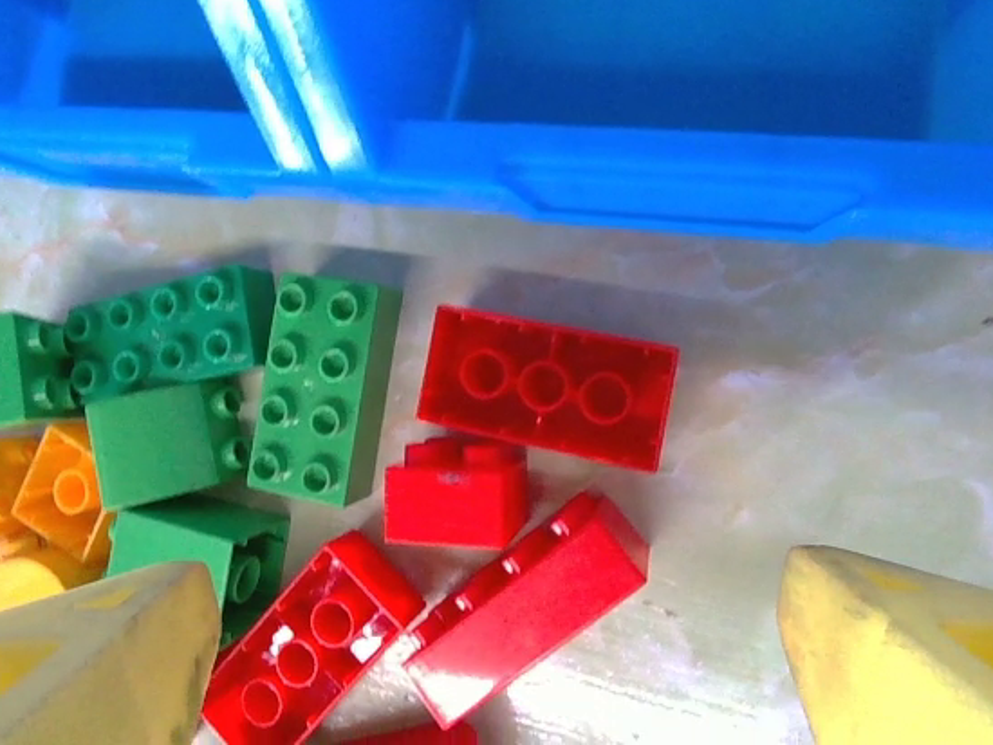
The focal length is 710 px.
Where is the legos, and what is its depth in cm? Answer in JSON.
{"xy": [549, 386], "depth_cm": 18.4}
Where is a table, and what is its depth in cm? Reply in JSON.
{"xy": [840, 368], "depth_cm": 18.4}
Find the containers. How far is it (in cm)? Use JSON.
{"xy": [659, 177], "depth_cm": 14.8}
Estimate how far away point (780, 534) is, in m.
0.185
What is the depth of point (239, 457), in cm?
21.9
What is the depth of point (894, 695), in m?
0.068
